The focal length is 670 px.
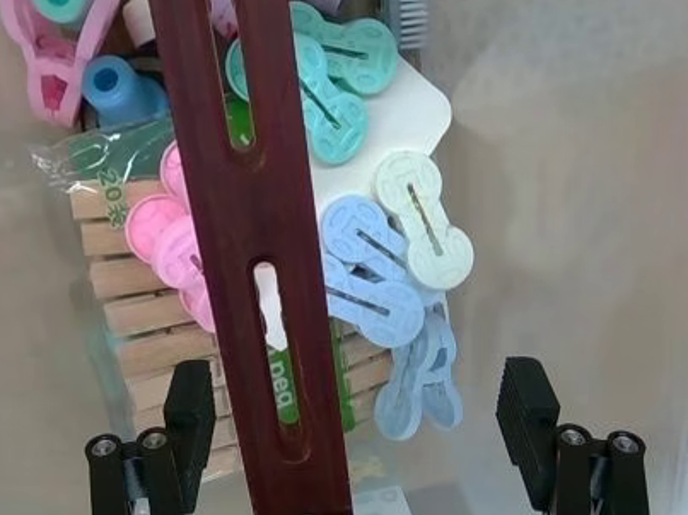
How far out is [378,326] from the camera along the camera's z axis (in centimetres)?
24.5

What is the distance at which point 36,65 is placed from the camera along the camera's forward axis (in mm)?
219

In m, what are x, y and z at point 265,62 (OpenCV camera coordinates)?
(-0.012, -0.030, 0.104)

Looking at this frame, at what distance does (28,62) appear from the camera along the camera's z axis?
0.219 metres

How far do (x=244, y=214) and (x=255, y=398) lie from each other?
0.035 meters

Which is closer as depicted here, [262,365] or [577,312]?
[262,365]

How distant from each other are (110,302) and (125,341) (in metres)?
0.016

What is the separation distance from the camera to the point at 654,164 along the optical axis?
29.1cm

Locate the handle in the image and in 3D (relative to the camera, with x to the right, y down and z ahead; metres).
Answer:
(231, 157), at (-0.018, -0.016, 0.108)

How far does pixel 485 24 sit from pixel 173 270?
15.0 centimetres

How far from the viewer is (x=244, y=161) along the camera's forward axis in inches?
4.27

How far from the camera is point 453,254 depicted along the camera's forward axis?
247 mm

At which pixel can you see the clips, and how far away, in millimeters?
[366,260], 248 millimeters

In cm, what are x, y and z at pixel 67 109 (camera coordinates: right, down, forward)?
(-9.5, -5.0, 22.9)

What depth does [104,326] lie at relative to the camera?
0.913ft

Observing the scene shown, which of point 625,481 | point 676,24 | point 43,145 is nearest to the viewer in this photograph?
point 625,481

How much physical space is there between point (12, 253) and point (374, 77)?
156 millimetres

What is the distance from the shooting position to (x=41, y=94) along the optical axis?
0.224m

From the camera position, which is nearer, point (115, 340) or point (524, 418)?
point (524, 418)
